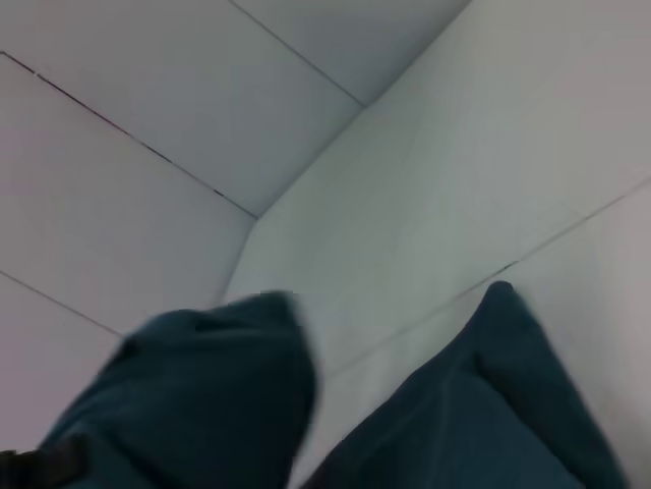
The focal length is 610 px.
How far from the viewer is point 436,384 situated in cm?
43.3

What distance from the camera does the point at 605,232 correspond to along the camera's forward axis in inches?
15.12

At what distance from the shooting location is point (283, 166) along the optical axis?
3.868 feet

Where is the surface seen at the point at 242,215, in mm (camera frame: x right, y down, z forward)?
(-187, -63, 1284)

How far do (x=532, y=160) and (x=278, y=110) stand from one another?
0.654m

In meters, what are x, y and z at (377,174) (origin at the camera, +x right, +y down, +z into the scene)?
(0.061, -0.095, 0.818)

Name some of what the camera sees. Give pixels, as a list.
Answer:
- lifted cloth [194, 398]

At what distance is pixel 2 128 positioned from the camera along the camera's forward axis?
1.058 meters

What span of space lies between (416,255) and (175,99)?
67.6 centimetres

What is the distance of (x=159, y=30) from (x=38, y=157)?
1.018 ft

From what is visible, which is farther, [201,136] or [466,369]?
[201,136]

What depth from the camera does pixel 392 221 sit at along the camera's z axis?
68.3 centimetres

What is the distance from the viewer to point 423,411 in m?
0.428

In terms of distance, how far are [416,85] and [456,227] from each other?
0.409 m

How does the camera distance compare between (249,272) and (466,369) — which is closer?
(466,369)

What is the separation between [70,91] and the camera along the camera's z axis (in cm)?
111.5

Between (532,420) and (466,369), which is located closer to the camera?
(532,420)

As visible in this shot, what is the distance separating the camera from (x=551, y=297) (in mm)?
391
